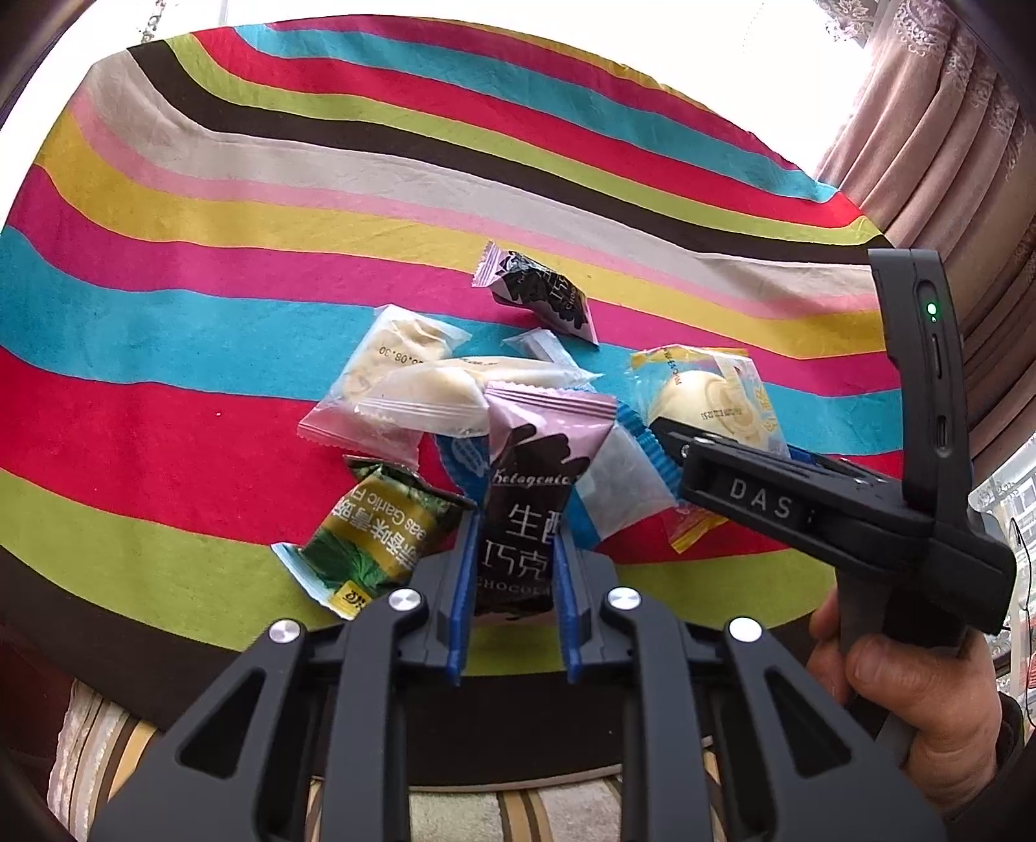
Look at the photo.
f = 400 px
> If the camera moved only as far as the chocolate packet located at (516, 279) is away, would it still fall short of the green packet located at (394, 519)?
no
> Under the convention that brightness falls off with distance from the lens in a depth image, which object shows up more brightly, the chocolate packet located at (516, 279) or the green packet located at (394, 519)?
the green packet
